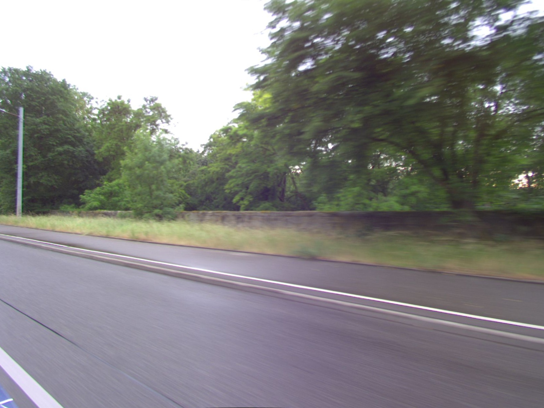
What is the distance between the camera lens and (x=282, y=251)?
31.5 feet

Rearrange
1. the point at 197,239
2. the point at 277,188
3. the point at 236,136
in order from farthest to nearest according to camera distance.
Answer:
the point at 277,188, the point at 236,136, the point at 197,239

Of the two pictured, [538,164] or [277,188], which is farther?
[277,188]

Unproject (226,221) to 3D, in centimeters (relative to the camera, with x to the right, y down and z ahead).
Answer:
(-235, 87, 1743)

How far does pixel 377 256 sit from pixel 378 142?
2.97 m

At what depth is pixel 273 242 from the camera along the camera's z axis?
1208cm

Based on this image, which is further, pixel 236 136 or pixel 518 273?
pixel 236 136

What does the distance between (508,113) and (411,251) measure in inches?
196

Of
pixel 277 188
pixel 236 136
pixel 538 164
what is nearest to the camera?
pixel 538 164

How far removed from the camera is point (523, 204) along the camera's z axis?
1276cm

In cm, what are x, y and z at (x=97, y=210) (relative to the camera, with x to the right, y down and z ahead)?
(-1530, 55, 2871)

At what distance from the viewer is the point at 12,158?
2857cm

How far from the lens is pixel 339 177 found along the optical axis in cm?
1105

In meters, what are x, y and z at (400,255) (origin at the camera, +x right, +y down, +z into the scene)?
(2.90, 1.14, 7.97)

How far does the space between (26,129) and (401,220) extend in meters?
32.3

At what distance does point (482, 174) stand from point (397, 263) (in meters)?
4.21

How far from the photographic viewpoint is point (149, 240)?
13100 mm

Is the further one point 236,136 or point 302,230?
point 236,136

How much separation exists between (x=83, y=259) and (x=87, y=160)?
28.2m

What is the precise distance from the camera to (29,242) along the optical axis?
537 inches

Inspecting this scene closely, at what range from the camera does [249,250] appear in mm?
10017

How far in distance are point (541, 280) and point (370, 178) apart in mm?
7271

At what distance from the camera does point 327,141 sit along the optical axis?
9.73 metres
